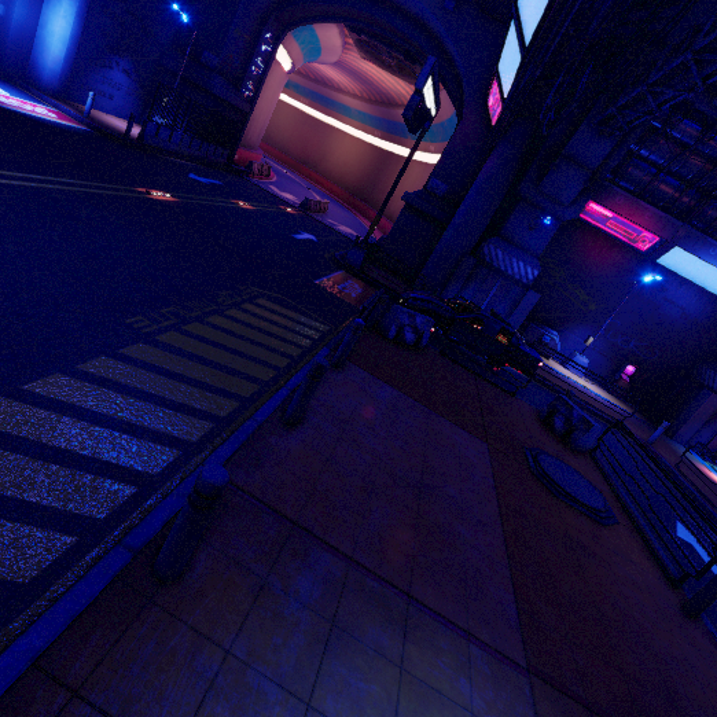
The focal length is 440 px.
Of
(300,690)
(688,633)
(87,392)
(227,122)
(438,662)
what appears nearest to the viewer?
(300,690)

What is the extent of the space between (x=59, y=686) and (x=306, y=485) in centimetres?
294

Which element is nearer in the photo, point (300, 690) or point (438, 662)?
point (300, 690)

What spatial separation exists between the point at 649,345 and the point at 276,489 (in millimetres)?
25216

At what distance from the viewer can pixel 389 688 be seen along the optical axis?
12.4 feet

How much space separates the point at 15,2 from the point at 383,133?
38418mm

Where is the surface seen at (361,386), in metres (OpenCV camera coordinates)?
(0.06, 0.54, 8.67)

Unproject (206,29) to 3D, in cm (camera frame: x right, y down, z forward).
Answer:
(-822, -1781, 2268)

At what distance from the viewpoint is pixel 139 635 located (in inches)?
124

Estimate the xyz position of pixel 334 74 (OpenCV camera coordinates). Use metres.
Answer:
(-2.80, -32.74, 48.89)

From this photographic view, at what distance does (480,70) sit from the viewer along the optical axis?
822 inches

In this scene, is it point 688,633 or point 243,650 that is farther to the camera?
point 688,633

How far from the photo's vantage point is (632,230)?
21903mm

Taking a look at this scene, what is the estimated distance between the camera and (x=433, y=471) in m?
7.23

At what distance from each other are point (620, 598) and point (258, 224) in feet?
54.1

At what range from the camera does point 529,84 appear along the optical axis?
43.1ft

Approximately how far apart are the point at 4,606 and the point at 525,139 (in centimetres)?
2424

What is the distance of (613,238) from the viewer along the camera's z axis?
74.5ft

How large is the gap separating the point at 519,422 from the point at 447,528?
21.3 ft

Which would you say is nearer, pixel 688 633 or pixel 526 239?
pixel 688 633

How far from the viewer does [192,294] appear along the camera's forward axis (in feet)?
29.1

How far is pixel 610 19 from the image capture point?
36.7ft

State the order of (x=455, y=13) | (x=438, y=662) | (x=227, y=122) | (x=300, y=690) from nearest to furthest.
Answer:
(x=300, y=690) → (x=438, y=662) → (x=455, y=13) → (x=227, y=122)
